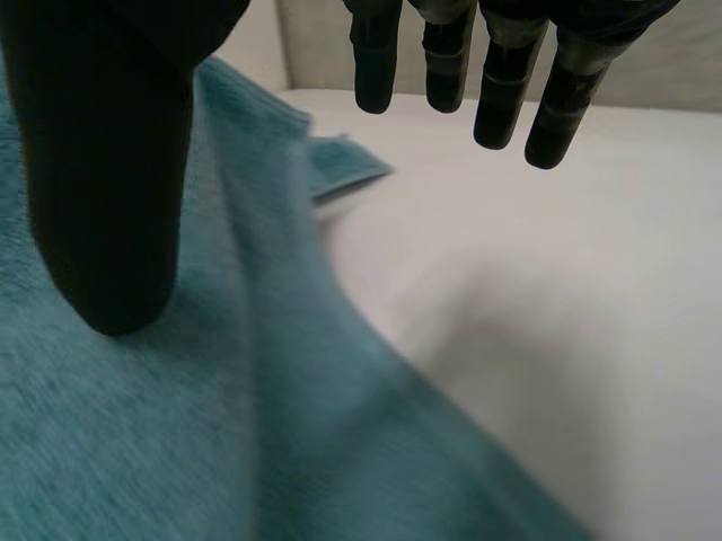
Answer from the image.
<question>How far into the scene is the spot at (525, 122), counting from the camera?</question>
<answer>59.0 cm</answer>
<question>How distant is the spot at (610, 111) from the spot at (525, 122)?</question>
<answer>12.8 cm</answer>
<question>depth of the spot at (292, 63)</question>
<answer>92.9 cm</answer>
